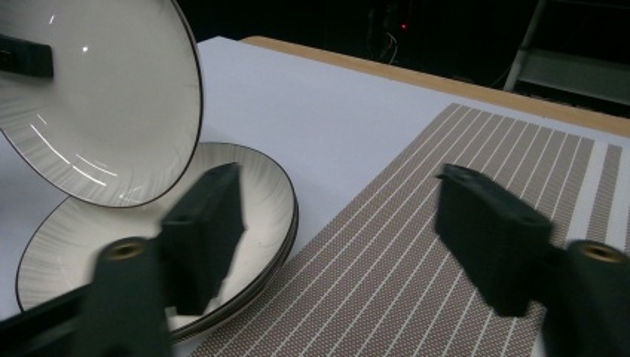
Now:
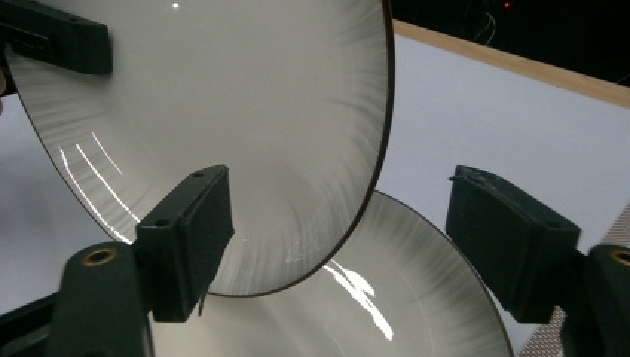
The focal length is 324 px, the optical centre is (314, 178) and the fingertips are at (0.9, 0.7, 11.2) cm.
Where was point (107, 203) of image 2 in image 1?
[53, 165]
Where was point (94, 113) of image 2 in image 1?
[40, 106]
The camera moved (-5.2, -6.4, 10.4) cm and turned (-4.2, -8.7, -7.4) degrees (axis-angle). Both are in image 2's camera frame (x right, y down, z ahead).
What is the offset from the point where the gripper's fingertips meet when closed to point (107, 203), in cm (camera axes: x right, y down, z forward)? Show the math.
Same point in image 1: (53, 165)
Lens distortion: small
With the camera's turn undone = (53, 165) rotated by (4.2, 8.7, 7.4) degrees = (129, 116)
Disparity in y = 116 − 203 = -87 px
Pixels from centre = 116 − 178 = -62 px
Depth = (focal length × move down − pixels from centre × move ahead) / disparity = (324 × (-6.4) − (-62) × 10.4) / (-87) = (-2073.6 − (-644.8)) / (-87) = -1428.8 / (-87) = 16.4 cm
Right of the camera = (x − centre x) × depth / focal length = (107 − 314) × 16.4 / 324 = -10.5 cm
Down from the camera = (y − centre y) × depth / focal length = (203 − 178) × 16.4 / 324 = 1.3 cm
Offset = (right, down, depth) − fingertips = (-10.5, 1.3, 16.4) − (0.9, 0.7, 11.2) = (-11.4, 0.6, 5.2) cm
Between the fingers? no
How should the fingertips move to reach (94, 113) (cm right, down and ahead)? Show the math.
Same point in image 1: (40, 106)
Lens distortion: small
With the camera's turn undone = (40, 106) rotated by (4.2, 8.7, 7.4) degrees = (122, 60)
Disparity in y = 60 − 113 = -53 px
Pixels from centre = 60 − 178 = -118 px
Depth = (focal length × move down − pixels from centre × move ahead) / disparity = (324 × (-6.4) − (-118) × 10.4) / (-53) = (-2073.6 − (-1227.2)) / (-53) = -846.4 / (-53) = 16.0 cm
Right of the camera = (x − centre x) × depth / focal length = (94 − 314) × 16.0 / 324 = -10.9 cm
Down from the camera = (y − centre y) × depth / focal length = (113 − 178) × 16.0 / 324 = -3.2 cm
Offset = (right, down, depth) − fingertips = (-10.9, -3.2, 16.0) − (0.9, 0.7, 11.2) = (-11.8, -3.9, 4.8) cm
Between the fingers? no
